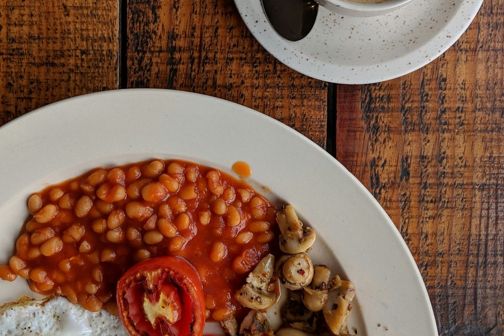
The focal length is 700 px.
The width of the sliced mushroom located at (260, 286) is 2 cm.
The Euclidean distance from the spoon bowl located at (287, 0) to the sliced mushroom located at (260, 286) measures 16 cm.
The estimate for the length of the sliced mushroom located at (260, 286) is 3 cm.
